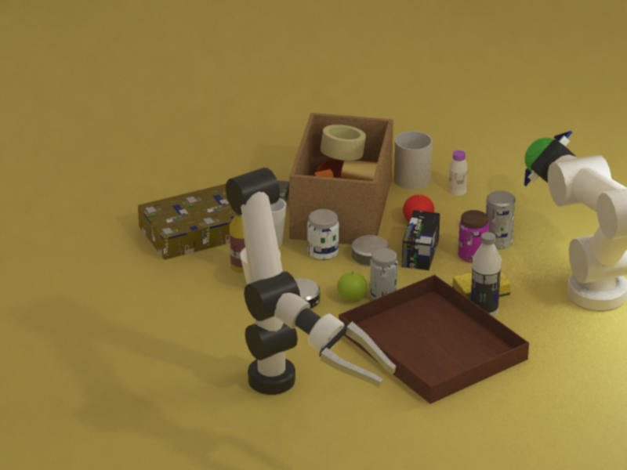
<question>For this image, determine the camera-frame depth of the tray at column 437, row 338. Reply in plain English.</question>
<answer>Roughly 4.27 metres from the viewpoint.</answer>
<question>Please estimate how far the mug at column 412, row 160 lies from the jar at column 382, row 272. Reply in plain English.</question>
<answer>Roughly 0.49 metres in a straight line.</answer>
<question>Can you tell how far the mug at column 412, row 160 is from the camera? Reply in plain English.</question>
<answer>About 4.75 metres.</answer>
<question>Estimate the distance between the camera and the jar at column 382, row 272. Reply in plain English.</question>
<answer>It's about 4.34 metres away.</answer>
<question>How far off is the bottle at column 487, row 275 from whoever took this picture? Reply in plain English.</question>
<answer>I'd say 4.27 metres.</answer>
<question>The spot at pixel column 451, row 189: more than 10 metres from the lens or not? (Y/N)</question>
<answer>N</answer>
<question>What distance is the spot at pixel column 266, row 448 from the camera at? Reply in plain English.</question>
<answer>The depth is 3.96 metres.</answer>
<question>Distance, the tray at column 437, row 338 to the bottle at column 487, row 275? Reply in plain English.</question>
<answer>Somewhere around 0.17 metres.</answer>
